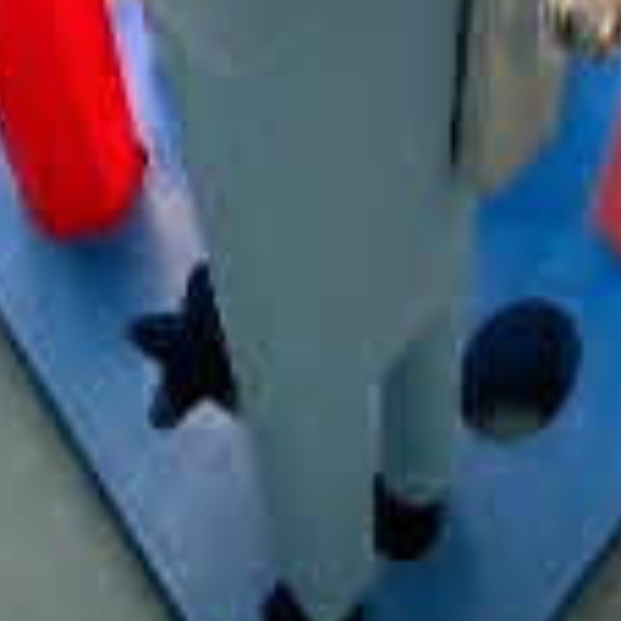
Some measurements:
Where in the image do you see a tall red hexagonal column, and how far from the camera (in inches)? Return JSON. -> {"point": [30, 8], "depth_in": 9.0}
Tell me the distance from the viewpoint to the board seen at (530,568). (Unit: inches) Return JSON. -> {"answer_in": 9.3}
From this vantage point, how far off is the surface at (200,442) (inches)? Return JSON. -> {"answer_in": 10.1}
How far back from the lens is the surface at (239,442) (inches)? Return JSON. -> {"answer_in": 10.0}
